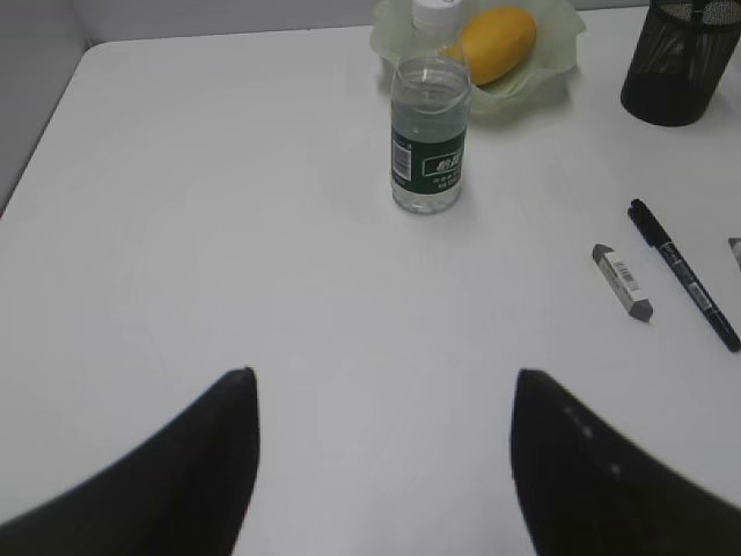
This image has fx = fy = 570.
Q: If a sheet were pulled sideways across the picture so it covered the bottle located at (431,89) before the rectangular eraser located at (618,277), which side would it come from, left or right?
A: left
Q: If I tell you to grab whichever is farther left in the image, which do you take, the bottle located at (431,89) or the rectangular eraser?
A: the bottle
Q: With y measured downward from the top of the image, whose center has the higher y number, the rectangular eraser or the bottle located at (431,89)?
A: the rectangular eraser
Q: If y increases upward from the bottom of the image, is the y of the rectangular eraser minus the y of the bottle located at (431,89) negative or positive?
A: negative
